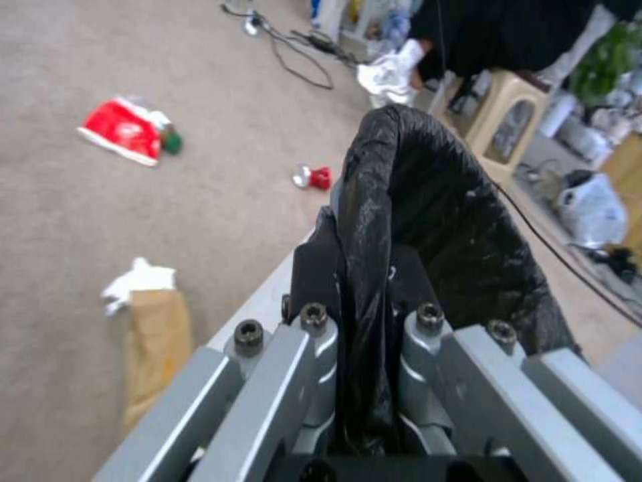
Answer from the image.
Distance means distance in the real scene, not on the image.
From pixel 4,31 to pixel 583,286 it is 2.21m.
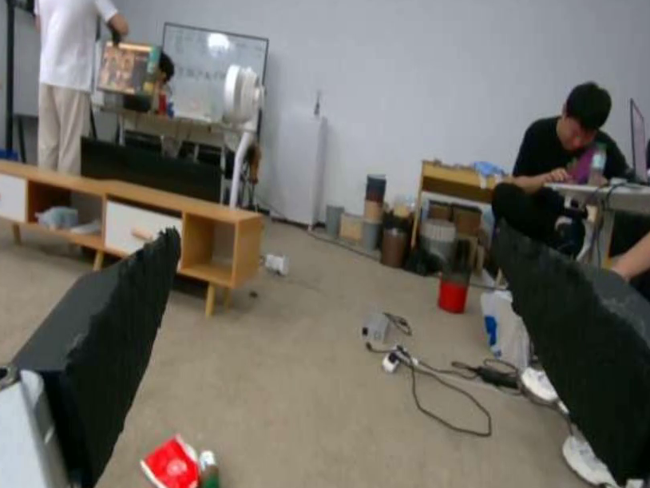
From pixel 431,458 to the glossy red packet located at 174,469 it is 0.77m.
